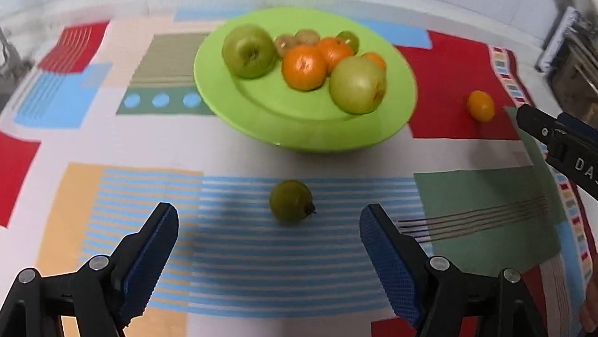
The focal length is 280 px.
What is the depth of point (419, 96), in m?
0.268
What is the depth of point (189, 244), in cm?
16.8
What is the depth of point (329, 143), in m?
0.205
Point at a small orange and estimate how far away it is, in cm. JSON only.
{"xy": [303, 64], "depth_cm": 23.4}
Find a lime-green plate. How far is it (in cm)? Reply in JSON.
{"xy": [262, 108], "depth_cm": 23.4}
